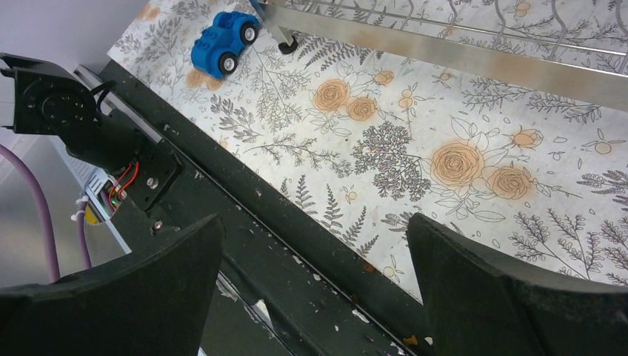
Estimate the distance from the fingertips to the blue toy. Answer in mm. 338 mm
